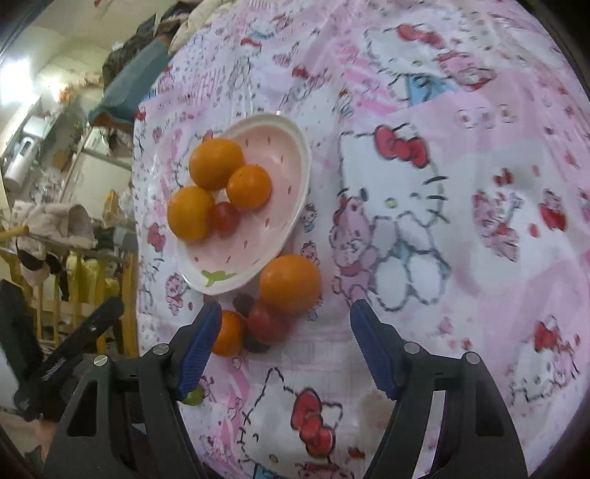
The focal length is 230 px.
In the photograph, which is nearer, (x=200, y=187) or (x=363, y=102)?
(x=363, y=102)

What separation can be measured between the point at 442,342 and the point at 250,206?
0.606ft

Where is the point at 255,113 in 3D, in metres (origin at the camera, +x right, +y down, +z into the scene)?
(-0.033, -0.146, 0.220)

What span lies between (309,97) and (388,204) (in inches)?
6.14

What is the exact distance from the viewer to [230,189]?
0.20 m

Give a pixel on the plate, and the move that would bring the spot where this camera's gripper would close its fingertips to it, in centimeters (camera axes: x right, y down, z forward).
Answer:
[295,210], offset (0.6, -6.2, 3.6)

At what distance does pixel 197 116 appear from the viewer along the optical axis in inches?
13.00

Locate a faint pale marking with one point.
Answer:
[50,370]

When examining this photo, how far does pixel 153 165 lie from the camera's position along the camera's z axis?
361 millimetres

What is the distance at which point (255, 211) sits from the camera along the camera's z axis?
0.22 m

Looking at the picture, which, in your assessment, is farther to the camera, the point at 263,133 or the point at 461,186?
the point at 263,133

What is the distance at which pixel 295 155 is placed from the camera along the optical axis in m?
0.19

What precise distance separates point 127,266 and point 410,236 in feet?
5.40

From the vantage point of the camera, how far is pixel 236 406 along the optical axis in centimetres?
17.5

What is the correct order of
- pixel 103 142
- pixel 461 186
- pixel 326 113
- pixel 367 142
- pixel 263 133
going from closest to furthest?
pixel 461 186 < pixel 367 142 < pixel 326 113 < pixel 263 133 < pixel 103 142

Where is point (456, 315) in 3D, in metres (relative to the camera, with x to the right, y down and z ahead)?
(0.101, 0.042, 0.103)

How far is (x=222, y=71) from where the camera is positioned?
334mm

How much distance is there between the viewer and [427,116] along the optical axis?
12.9 cm

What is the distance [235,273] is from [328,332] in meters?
0.10
